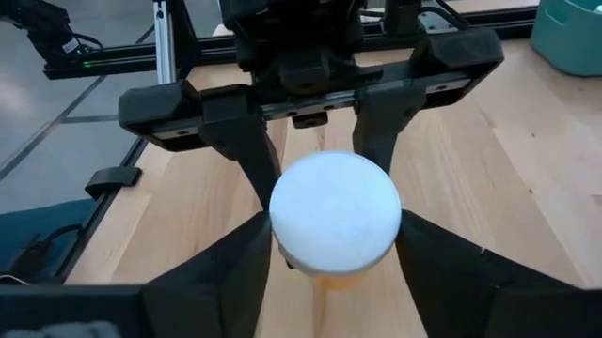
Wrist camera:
Operator: In the gripper frame, what's the up/down move from the current aim to the blue bin at x=567, y=28?
Options: up by 89 millimeters | down by 89 millimeters
Robot: up by 89 millimeters
Operator: Is the blue bin at x=567, y=28 on the left or right of the gripper as seen in the photo?
Options: right | left
Robot: right
Operator: how far do I still have to push forward to be even with the blue bin at x=567, y=28
Options: 669 millimeters | 310 millimeters
Robot: 310 millimeters
